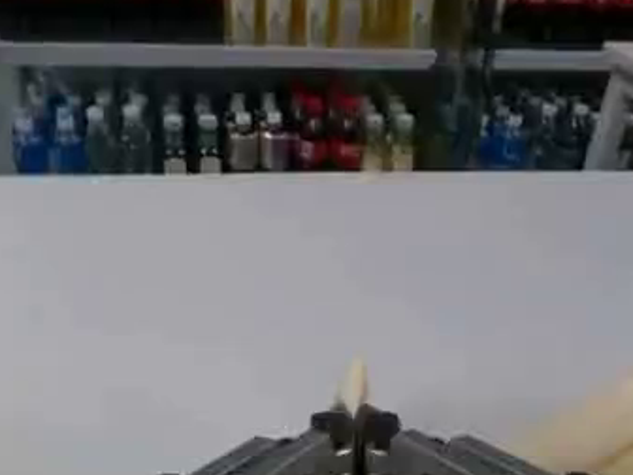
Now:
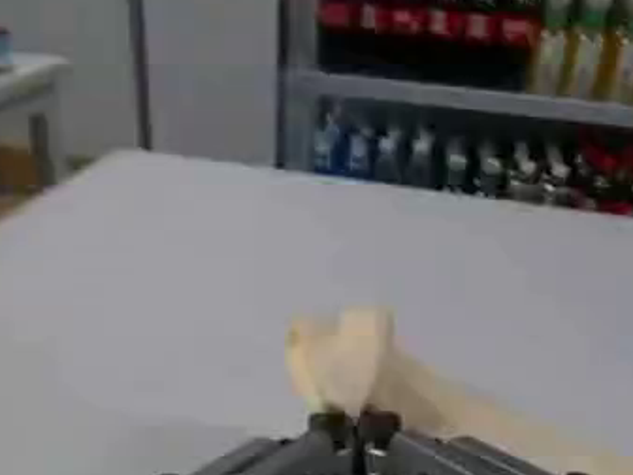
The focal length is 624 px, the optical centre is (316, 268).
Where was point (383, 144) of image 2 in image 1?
[91, 113]
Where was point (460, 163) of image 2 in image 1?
[176, 122]
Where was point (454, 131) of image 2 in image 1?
[167, 88]
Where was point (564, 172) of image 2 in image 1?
[278, 118]
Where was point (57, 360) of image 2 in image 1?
out of view
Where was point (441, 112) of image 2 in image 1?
[147, 70]
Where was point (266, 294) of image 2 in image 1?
out of view
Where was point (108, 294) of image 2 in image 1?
out of view
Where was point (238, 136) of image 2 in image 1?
out of view
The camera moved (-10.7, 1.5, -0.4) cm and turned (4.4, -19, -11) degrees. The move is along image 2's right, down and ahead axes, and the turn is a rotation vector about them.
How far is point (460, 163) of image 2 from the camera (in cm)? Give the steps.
In image 1: (176, 122)
Lens distortion: small
Without the rotation = (176, 122) rotated by (-4.4, 19, 11) degrees = (410, 170)
Disparity in x = 410 - 460 = -50 px
Pixels from centre = 410 - 316 = 94 px
Depth = (focal length * move right - pixels from centre * move ahead) / disparity = (624 * (-10.7) - 94 * (-0.4)) / (-50) = (-6676.8 - (-37.6)) / (-50) = -6639.2 / (-50) = 132.8 cm
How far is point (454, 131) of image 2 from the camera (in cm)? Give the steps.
In image 1: (167, 88)
Lens distortion: small
Without the rotation = (167, 88) rotated by (-4.4, 19, 11) degrees = (408, 137)
Disparity in x = 408 - 454 = -46 px
Pixels from centre = 408 - 316 = 92 px
Depth = (focal length * move right - pixels from centre * move ahead) / disparity = (624 * (-10.7) - 92 * (-0.4)) / (-46) = (-6676.8 - (-36.8)) / (-46) = -6640 / (-46) = 144.3 cm
